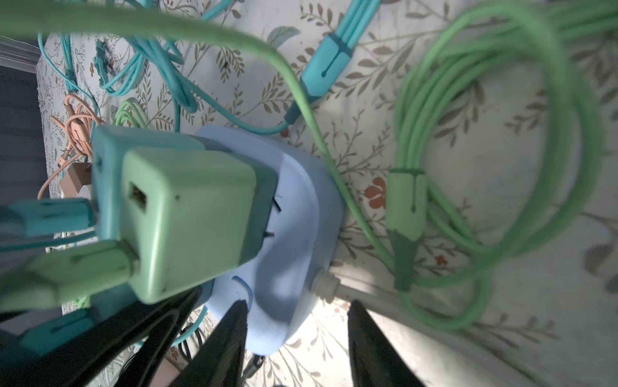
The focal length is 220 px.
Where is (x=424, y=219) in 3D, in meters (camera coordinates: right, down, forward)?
(0.046, 0.010, 0.079)

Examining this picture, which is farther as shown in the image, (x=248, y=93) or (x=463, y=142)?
(x=248, y=93)

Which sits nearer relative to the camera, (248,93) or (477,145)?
(477,145)

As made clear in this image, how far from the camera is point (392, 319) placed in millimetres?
96

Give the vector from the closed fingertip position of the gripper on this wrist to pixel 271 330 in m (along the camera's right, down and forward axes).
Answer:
(-0.011, 0.010, 0.004)

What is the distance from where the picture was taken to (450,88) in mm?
76

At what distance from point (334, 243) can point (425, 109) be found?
65mm

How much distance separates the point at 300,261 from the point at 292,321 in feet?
0.087

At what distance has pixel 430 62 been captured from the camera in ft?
0.262

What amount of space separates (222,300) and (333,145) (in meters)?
0.097

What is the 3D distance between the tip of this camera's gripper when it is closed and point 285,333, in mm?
10

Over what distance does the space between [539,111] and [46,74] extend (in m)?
0.762

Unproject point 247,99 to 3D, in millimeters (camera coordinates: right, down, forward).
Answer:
(-33, -54, 140)

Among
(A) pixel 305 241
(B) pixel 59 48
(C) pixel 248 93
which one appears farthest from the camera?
(B) pixel 59 48

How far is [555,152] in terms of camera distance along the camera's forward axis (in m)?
0.067

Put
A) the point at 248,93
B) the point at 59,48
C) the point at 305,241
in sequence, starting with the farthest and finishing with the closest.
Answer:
1. the point at 59,48
2. the point at 248,93
3. the point at 305,241

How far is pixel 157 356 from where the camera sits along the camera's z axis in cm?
9.4

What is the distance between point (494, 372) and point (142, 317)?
0.130 metres

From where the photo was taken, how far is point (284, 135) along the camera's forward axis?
0.126 metres

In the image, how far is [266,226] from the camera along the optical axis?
9.8cm

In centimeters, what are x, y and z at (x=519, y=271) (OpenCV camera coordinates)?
(7.5, 2.6, 7.4)

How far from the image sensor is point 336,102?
0.107 meters

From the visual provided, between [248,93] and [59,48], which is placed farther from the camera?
[59,48]

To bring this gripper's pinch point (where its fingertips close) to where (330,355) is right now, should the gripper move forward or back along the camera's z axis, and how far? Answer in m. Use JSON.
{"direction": "forward", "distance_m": 0.023}

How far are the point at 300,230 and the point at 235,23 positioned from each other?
0.136m

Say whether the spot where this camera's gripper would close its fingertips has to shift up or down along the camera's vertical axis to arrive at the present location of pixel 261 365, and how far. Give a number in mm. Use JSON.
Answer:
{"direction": "down", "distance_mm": 62}

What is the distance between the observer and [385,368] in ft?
0.201
